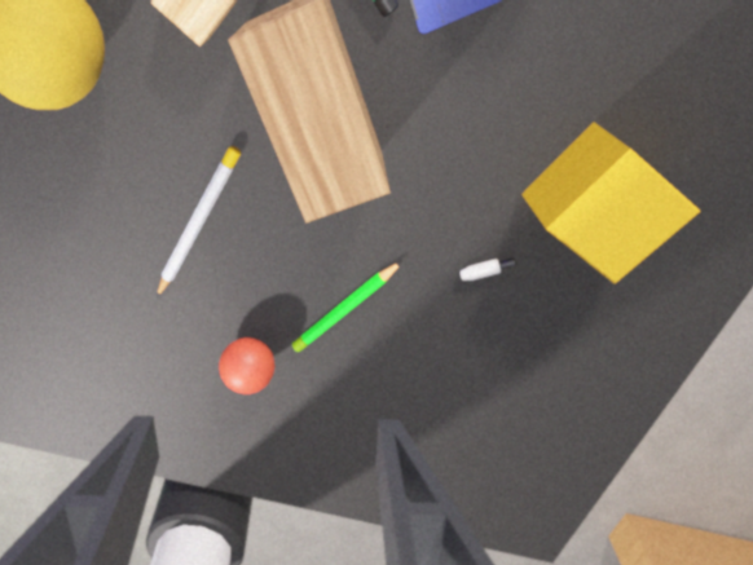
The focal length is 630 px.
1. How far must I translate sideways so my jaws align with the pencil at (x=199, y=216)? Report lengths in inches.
Left: 2.6 in
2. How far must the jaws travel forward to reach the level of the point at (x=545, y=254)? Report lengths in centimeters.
About 29.0 cm
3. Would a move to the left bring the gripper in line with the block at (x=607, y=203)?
No
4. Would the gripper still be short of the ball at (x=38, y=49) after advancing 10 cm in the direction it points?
Yes
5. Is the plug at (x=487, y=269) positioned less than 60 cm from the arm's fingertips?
Yes
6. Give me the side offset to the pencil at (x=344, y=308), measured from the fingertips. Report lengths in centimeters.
Right: 3.1 cm
